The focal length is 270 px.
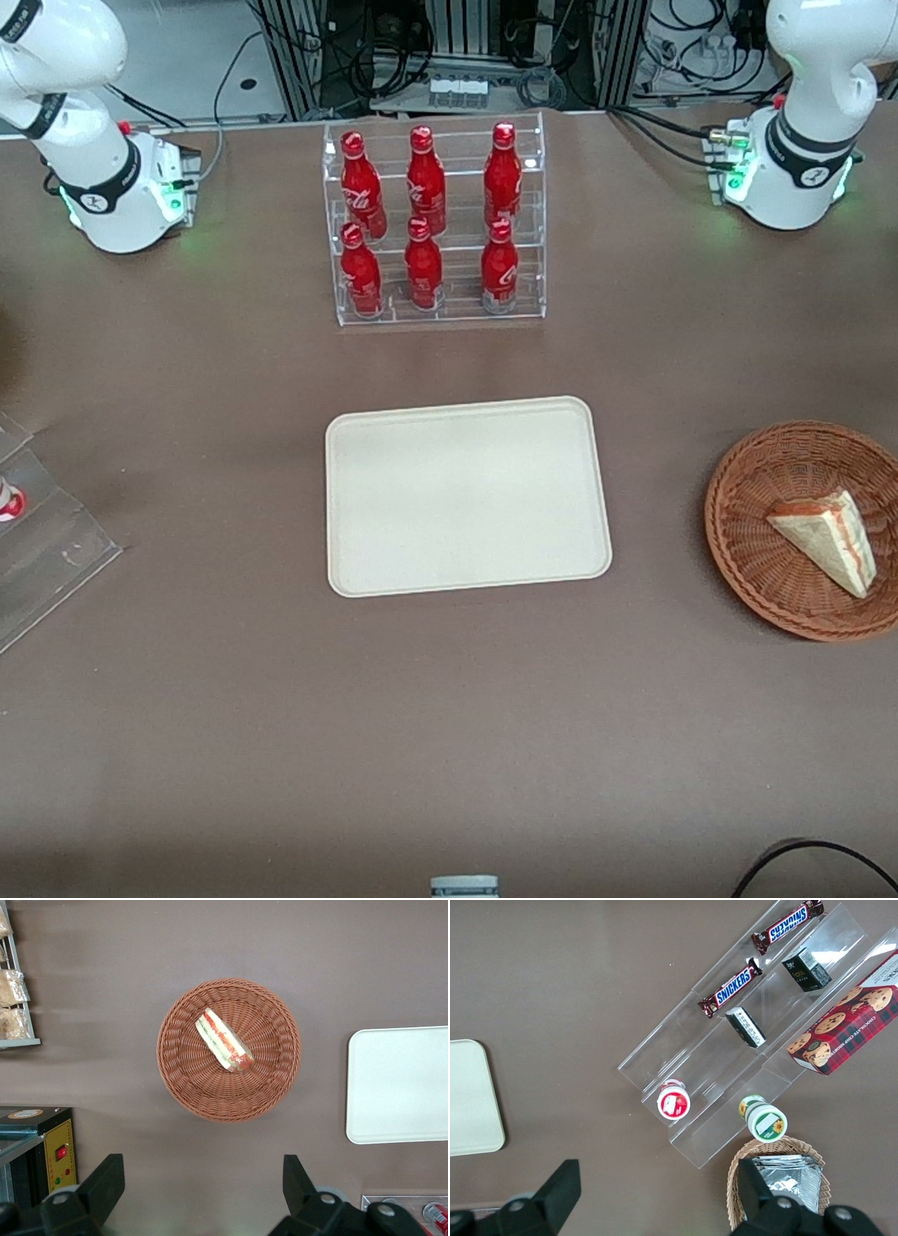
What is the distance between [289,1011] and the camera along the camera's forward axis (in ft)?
1.75

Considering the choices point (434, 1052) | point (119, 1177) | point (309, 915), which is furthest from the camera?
point (434, 1052)

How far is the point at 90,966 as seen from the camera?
1.899 feet

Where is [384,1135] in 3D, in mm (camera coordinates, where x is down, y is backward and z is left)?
(148, -632, -372)

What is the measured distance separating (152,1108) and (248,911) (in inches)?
18.70

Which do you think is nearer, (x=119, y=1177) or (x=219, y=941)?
(x=119, y=1177)

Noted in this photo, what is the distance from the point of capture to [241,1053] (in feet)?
1.58

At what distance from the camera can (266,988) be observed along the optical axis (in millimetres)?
527

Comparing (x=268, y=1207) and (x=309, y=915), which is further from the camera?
(x=268, y=1207)

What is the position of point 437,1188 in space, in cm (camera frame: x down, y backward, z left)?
(28.2, -65.5, -51.1)

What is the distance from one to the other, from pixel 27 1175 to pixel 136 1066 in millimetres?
292

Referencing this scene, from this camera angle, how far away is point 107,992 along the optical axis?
1.927 feet

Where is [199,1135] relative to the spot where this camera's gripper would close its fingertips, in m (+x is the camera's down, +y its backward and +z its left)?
(0.100, -0.476, 0.051)

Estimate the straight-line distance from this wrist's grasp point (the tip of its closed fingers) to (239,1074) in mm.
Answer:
444

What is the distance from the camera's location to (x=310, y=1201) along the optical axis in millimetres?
104

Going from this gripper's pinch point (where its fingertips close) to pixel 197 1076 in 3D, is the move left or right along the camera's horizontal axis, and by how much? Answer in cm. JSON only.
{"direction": "left", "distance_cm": 5.0}

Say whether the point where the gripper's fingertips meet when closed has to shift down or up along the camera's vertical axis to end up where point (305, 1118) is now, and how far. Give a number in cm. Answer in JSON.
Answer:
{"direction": "down", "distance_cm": 5.7}

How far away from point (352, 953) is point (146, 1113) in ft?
1.88

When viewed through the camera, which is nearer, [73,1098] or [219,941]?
[219,941]

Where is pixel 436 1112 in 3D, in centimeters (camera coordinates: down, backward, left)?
(9.4, -62.2, -48.5)

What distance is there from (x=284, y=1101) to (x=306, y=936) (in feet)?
1.18

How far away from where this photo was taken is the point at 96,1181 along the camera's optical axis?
4.69 inches

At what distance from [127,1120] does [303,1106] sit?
410mm

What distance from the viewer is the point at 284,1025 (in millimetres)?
550

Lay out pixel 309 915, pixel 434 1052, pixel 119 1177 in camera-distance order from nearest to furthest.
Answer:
1. pixel 119 1177
2. pixel 309 915
3. pixel 434 1052

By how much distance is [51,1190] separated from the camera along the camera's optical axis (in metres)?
0.56

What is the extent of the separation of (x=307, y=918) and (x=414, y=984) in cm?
26.9
